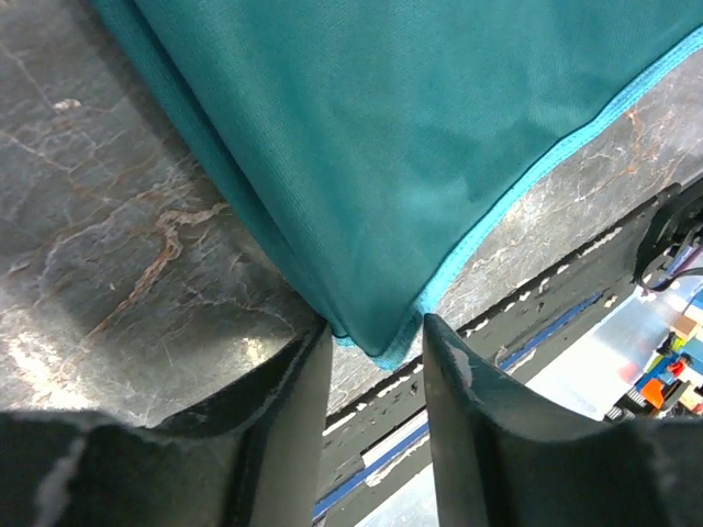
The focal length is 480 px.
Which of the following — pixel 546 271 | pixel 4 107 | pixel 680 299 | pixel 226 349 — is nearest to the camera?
pixel 4 107

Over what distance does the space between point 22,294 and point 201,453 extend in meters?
0.068

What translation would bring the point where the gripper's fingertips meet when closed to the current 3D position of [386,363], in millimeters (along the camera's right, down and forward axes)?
(4, 13, 3)

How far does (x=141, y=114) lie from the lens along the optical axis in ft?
0.277

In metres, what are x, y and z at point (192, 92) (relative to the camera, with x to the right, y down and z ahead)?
(-0.028, -0.030, 0.085)

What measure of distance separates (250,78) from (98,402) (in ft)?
0.271

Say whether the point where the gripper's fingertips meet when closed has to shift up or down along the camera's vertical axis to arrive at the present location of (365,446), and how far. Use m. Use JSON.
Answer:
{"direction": "down", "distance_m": 0.068}

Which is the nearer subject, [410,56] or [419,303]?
[410,56]

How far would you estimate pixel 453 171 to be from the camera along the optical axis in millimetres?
139

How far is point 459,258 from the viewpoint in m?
0.157

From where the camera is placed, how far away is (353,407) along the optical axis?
0.644ft

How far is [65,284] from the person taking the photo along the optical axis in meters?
0.093

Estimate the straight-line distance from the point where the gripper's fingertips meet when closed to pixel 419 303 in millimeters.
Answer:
16

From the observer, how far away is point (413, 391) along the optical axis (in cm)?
22.5

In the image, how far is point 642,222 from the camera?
30.5 cm

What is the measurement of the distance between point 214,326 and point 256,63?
66 mm

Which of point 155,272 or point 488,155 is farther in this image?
point 488,155

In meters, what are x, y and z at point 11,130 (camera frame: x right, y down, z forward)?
(-0.052, -0.020, 0.075)

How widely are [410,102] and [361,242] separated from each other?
38 millimetres

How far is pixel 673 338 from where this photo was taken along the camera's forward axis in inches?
29.58

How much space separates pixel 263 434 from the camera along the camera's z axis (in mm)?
66

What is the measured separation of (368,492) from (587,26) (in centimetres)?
23.4

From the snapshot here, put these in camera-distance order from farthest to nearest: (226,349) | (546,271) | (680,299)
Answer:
(680,299) > (546,271) > (226,349)

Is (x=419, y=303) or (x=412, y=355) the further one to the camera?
(x=412, y=355)

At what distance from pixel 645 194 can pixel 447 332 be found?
9.01 inches

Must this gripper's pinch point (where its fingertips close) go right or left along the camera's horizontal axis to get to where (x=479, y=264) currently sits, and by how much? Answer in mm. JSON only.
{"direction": "right", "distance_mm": 46}

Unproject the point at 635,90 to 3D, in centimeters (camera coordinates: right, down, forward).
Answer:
(10.9, -6.6, 17.5)
